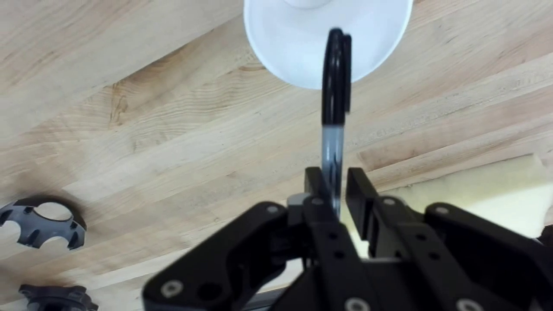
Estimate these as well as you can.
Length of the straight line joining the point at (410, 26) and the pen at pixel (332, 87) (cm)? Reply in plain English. Straight-line distance, the point at (410, 26) to the pen at pixel (332, 87): 18.3cm.
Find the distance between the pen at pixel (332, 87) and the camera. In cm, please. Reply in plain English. The camera sees the pen at pixel (332, 87) at a depth of 15.0cm.
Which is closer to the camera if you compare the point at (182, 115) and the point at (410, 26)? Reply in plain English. Looking at the point at (182, 115) and the point at (410, 26), what sits nearer the lens is the point at (410, 26).
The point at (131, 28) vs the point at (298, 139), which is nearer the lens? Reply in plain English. Of the point at (131, 28) and the point at (298, 139), the one in front from the camera's view is the point at (131, 28).
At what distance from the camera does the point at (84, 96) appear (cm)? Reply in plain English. The distance from the camera to the point at (84, 96) is 32.4cm.
